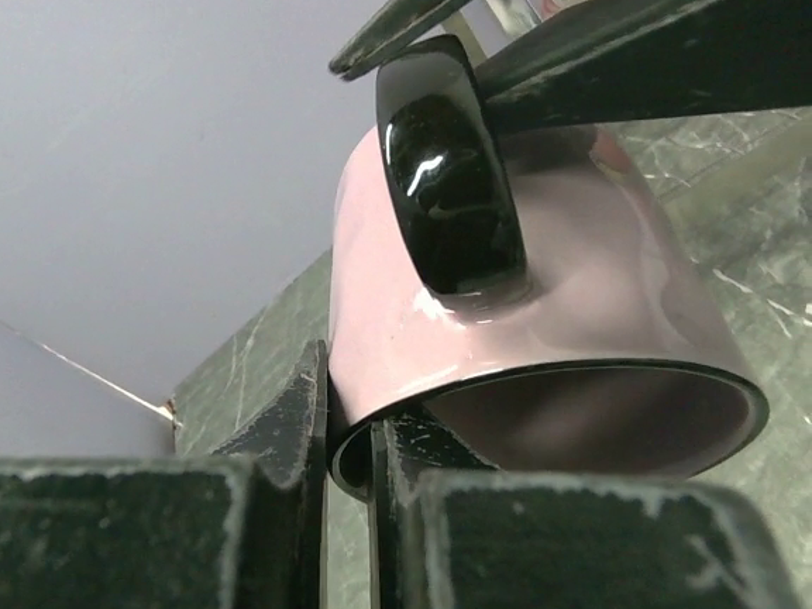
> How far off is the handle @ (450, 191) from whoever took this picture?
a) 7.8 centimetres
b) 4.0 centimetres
a
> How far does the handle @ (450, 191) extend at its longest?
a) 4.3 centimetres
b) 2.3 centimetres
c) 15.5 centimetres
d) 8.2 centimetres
a
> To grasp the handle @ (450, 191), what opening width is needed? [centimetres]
1.6 centimetres.
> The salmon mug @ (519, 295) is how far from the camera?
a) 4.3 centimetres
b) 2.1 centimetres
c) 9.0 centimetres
c
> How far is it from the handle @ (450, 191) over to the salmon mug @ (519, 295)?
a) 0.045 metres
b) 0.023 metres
b
